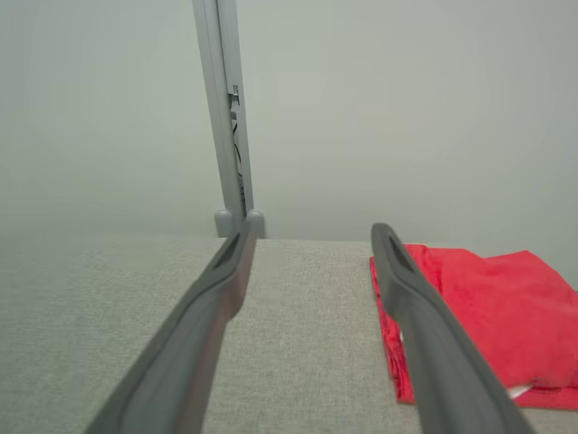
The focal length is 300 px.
What's the distance between the spot at pixel x=177, y=105 and the spot at pixel x=82, y=313 (inches)? Roughly is fine.
=> Around 16 in.
Which one's nearer, the spot at pixel x=82, y=313 or the grey post seen at x=231, y=150?
=> The spot at pixel x=82, y=313.
More than 14 in between the camera and the spot at pixel x=392, y=87? (Y/N)
=> Y.
Find the distance between the spot at pixel x=177, y=105 and the camera. Measure in inches. Roughly is fine.
=> Around 22 in.
Which object lies further away from the lens, the spot at pixel x=496, y=180 or the spot at pixel x=297, y=306?
=> The spot at pixel x=496, y=180.
Which one's nearer, the spot at pixel x=389, y=78 or the spot at pixel x=516, y=386?
=> The spot at pixel x=516, y=386.
